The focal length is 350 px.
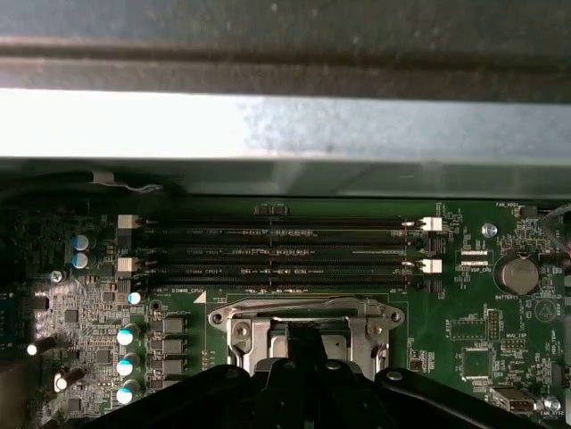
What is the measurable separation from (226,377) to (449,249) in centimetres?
14.2

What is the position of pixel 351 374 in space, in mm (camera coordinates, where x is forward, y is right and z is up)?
(111, 21, -48)

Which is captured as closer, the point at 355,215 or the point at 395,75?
the point at 395,75

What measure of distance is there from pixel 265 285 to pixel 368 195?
72 millimetres

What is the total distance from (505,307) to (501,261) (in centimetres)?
2.6

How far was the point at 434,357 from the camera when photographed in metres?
0.191

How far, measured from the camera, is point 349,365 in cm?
11.9

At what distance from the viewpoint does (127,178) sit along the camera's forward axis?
0.504 feet

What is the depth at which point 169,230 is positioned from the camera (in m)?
0.184

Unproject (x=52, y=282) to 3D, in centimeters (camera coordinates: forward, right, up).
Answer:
(18.3, -12.1, -3.2)

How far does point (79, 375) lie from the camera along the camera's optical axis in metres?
0.181

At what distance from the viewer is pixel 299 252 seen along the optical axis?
187 millimetres

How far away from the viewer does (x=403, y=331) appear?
0.626ft

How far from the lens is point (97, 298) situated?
184mm

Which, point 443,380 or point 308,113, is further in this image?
point 443,380

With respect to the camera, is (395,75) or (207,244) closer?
(395,75)

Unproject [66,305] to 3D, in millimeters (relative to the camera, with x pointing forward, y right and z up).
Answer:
(183, -113, -44)

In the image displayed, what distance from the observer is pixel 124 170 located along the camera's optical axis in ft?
0.475

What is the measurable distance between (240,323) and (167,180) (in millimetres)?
80

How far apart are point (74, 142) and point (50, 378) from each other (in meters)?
0.197

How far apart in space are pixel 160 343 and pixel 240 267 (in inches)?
2.28
